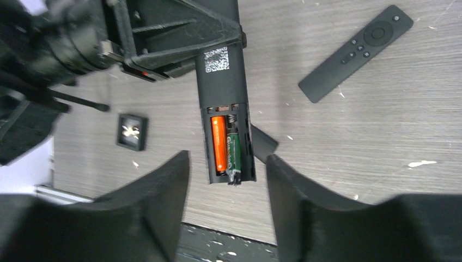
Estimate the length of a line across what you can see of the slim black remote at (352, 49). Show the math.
Actual size ≈ 3.7 cm
Endpoints: (346, 42), (364, 63)
Size in the image = sqrt((364 - 346)^2 + (63 - 42)^2) = 28 px
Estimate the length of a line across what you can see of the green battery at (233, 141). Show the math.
Actual size ≈ 5.3 cm
Endpoints: (233, 114), (233, 184)
Size in the image = 184 - 114 = 70 px
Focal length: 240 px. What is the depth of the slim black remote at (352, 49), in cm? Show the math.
Depth = focal length * actual size / size in the image = 240 * 3.7 / 28 = 31.7 cm
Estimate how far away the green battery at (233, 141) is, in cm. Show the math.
Depth = focal length * actual size / size in the image = 240 * 5.3 / 70 = 18.2 cm
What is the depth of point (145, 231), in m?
0.07
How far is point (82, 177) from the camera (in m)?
0.59
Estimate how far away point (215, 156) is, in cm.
18.6
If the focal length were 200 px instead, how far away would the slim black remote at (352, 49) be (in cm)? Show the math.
Depth = focal length * actual size / size in the image = 200 * 3.7 / 28 = 26.4 cm
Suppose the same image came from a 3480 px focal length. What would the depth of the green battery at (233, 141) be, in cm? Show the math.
Depth = focal length * actual size / size in the image = 3480 * 5.3 / 70 = 263.5 cm
